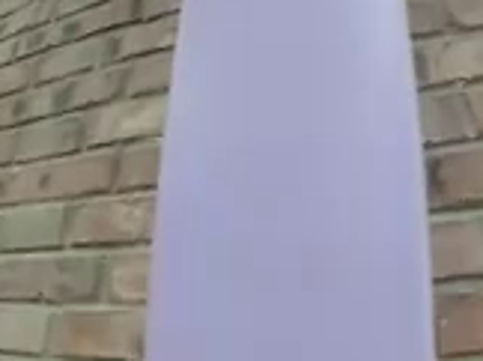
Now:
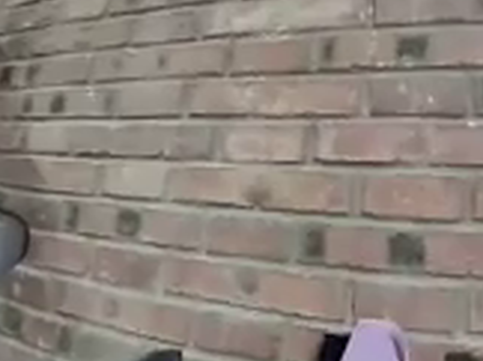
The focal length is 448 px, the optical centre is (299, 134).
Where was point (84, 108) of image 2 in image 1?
out of view
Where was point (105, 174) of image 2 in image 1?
out of view
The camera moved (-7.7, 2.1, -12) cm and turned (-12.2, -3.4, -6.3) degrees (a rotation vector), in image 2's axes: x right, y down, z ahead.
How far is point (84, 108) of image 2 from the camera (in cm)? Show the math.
In image 1: out of view, so can't triangulate
Depth by eye ≈ 66.3 cm
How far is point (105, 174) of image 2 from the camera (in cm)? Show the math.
In image 1: out of view, so can't triangulate
Depth by eye ≈ 61.7 cm
